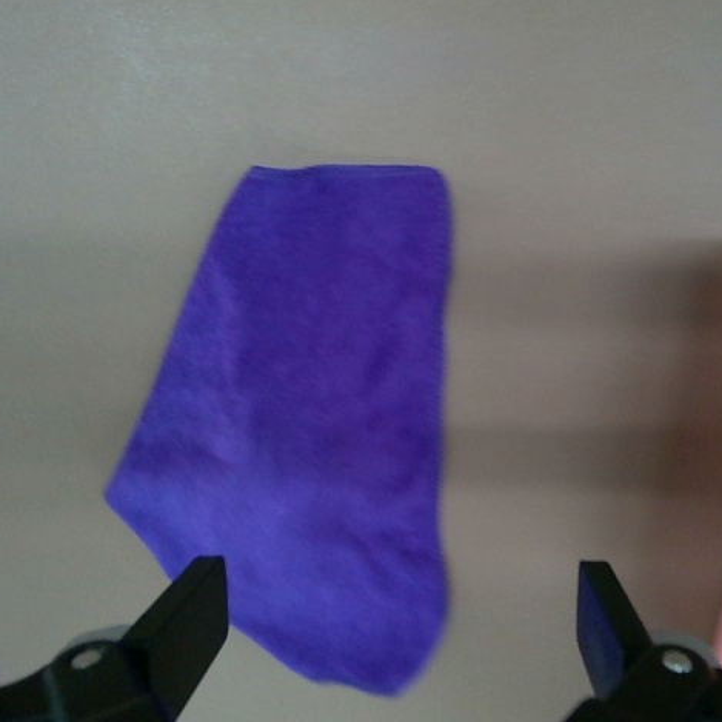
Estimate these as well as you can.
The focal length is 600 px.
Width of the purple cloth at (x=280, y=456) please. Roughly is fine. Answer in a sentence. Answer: The purple cloth at (x=280, y=456) measures 155 mm across.
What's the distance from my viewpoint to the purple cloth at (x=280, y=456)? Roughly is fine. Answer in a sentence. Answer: From where the picture was taken, the purple cloth at (x=280, y=456) is about 305 mm away.
